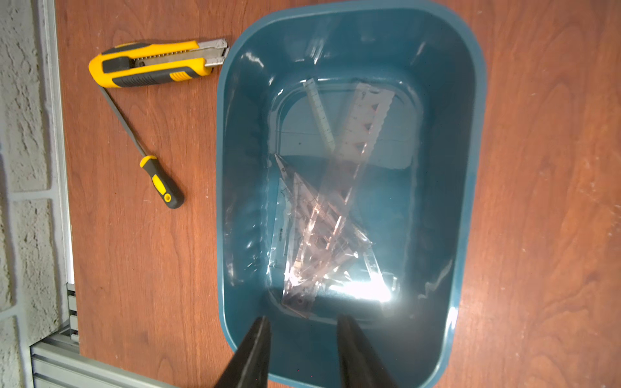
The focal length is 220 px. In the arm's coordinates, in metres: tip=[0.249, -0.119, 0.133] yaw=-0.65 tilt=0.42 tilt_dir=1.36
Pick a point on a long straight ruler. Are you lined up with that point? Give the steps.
Long straight ruler: at (356, 144)
Going straight down, the gripper lands at: (330, 239)
Offset right in the image ≈ 0.024 m
Offset up in the image ≈ 0.085 m
Image right, in the arm's axes = (cos(yaw), sin(yaw)) = (cos(-0.65), sin(-0.65)) = (0.796, -0.605)
Image up, in the arm's axes = (-sin(yaw), cos(yaw)) = (0.605, 0.796)
Move = offset right · image right + offset up · image up = 0.024 · (0.796, -0.605) + 0.085 · (0.605, 0.796) = (0.071, 0.053) m
New position = tip + move = (0.249, -0.119) + (0.071, 0.053) = (0.320, -0.066) m
Distance to move = √(0.071² + 0.053²) = 0.089 m
Lined up (within 0.02 m)? 0.089 ≥ 0.02, so no
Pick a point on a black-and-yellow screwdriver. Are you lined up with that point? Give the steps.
Black-and-yellow screwdriver: at (160, 181)
Going straight down, the gripper lands at: (330, 239)
Offset right in the image ≈ -0.183 m
Offset up in the image ≈ 0.053 m
Image right, in the arm's axes = (cos(yaw), sin(yaw)) = (cos(-0.65), sin(-0.65)) = (0.796, -0.605)
Image up, in the arm's axes = (-sin(yaw), cos(yaw)) = (0.605, 0.796)
Move = offset right · image right + offset up · image up = -0.183 · (0.796, -0.605) + 0.053 · (0.605, 0.796) = (-0.114, 0.153) m
New position = tip + move = (0.249, -0.119) + (-0.114, 0.153) = (0.135, 0.034) m
Distance to move = √((-0.114)² + 0.153²) = 0.191 m
Lined up (within 0.02 m)? 0.191 ≥ 0.02, so no
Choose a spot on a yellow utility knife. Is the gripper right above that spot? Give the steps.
Yellow utility knife: at (151, 63)
Going straight down, the gripper lands at: (330, 239)
Offset right in the image ≈ -0.180 m
Offset up in the image ≈ 0.166 m
Image right, in the arm's axes = (cos(yaw), sin(yaw)) = (cos(-0.65), sin(-0.65)) = (0.796, -0.605)
Image up, in the arm's axes = (-sin(yaw), cos(yaw)) = (0.605, 0.796)
Move = offset right · image right + offset up · image up = -0.180 · (0.796, -0.605) + 0.166 · (0.605, 0.796) = (-0.043, 0.241) m
New position = tip + move = (0.249, -0.119) + (-0.043, 0.241) = (0.206, 0.122) m
Distance to move = √((-0.043)² + 0.241²) = 0.245 m
Lined up (within 0.02 m)? 0.245 ≥ 0.02, so no
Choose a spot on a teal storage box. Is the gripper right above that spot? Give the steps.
Teal storage box: at (222, 168)
Going straight down, the gripper lands at: (330, 239)
Offset right in the image ≈ -0.073 m
Offset up in the image ≈ 0.064 m
Image right, in the arm's axes = (cos(yaw), sin(yaw)) = (cos(-0.65), sin(-0.65)) = (0.796, -0.605)
Image up, in the arm's axes = (-sin(yaw), cos(yaw)) = (0.605, 0.796)
Move = offset right · image right + offset up · image up = -0.073 · (0.796, -0.605) + 0.064 · (0.605, 0.796) = (-0.019, 0.095) m
New position = tip + move = (0.249, -0.119) + (-0.019, 0.095) = (0.230, -0.024) m
Distance to move = √((-0.019)² + 0.095²) = 0.097 m
Lined up (within 0.02 m)? 0.097 ≥ 0.02, so no
